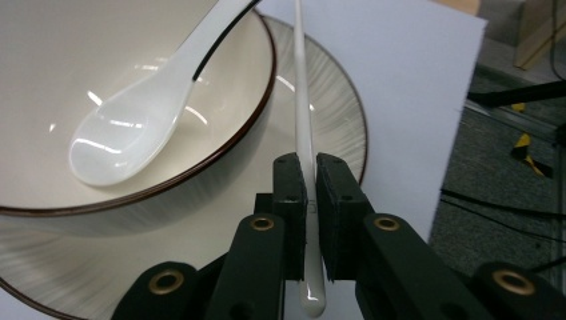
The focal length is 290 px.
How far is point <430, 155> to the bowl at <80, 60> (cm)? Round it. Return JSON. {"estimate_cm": 19}
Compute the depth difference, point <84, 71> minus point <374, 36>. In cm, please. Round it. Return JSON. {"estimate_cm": -9}
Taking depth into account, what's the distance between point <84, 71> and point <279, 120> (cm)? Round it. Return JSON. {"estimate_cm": 10}
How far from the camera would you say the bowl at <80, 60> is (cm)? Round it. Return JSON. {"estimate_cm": 13}
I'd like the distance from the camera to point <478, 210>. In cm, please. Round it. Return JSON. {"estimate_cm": 86}
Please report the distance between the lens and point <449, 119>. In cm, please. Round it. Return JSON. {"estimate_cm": 19}
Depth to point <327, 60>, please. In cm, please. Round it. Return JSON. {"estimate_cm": 16}
